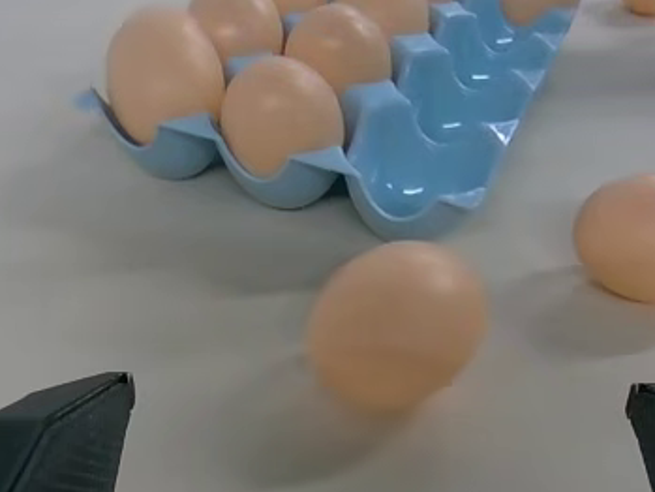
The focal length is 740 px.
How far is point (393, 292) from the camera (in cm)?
16.7
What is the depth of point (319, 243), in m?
0.24
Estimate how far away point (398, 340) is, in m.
0.16
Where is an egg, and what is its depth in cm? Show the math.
Pixel: (162, 61)
Edges: (108, 90), (215, 49)
Span in the image = √((215 - 108)² + (90 - 49)²) = 115 px
Physical span ≈ 3.8 cm
Depth = focal length × physical span / span in the image = 740 × 3.8 / 115 = 24.5 cm
